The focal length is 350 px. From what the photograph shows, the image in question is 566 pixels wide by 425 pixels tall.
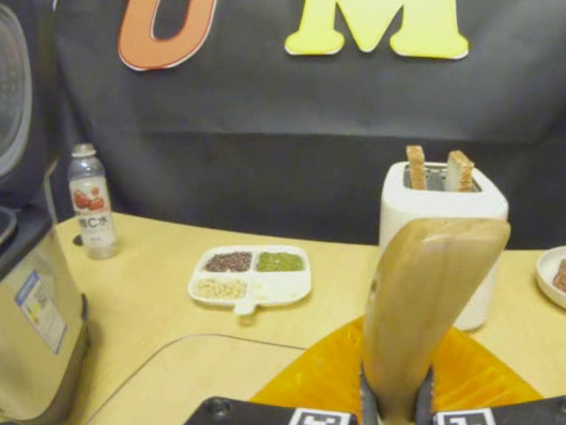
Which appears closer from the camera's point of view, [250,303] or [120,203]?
[250,303]

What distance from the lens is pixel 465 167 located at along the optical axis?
13.05 inches

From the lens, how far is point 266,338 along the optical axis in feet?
1.137

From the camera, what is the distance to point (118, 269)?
1.628 ft

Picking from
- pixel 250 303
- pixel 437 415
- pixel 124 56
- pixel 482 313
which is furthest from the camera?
pixel 124 56

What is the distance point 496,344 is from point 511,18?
644mm

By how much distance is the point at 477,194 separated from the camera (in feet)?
0.932

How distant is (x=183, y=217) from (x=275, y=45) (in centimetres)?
45.5

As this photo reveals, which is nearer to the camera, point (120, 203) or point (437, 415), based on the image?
point (437, 415)

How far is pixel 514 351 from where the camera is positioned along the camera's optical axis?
271 mm

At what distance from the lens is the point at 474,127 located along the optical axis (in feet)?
1.766

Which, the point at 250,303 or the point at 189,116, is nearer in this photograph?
the point at 250,303

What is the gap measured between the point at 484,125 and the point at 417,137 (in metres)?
0.131

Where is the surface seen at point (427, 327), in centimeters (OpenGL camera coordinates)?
(3.4, -3.3, -7.6)

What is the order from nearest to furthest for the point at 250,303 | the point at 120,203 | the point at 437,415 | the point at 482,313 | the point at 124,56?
the point at 437,415
the point at 482,313
the point at 250,303
the point at 124,56
the point at 120,203

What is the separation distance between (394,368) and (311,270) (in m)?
0.412

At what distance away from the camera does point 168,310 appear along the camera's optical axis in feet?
1.300

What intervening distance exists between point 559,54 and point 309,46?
0.501m

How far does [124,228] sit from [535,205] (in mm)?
836

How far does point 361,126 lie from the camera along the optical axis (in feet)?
1.982

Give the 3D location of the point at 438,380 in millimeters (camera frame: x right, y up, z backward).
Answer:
(42, -60, -85)

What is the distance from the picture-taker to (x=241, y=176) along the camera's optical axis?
69.5 centimetres

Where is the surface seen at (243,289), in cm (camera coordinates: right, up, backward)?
(-5.5, -11.0, -42.8)
